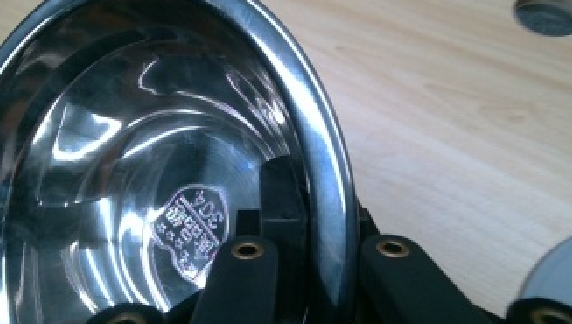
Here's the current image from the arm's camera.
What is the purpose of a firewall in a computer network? A firewall monitors network traffic and blocks or permits it according to security rules.
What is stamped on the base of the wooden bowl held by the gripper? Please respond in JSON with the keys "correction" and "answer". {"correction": "The bowl is not wooden; it is made of shiny metal.", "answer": "An emblem containing lettering is stamped on its base."}
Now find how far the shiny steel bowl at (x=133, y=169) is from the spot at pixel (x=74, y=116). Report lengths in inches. 1.4
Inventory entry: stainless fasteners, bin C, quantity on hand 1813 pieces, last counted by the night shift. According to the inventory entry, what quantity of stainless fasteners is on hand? The quantity on hand is 1813 pieces.
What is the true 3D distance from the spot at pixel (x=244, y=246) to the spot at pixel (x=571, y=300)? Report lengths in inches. 8.5
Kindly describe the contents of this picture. The picture shows a black gripper grasping the rim of a shiny metal bowl above a light wood-grain surface, with parts of other round objects visible at the right edge.
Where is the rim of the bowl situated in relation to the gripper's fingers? The rim of the bowl is between the gripper's black fingers.
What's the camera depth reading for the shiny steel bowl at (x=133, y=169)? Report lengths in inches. 6.7
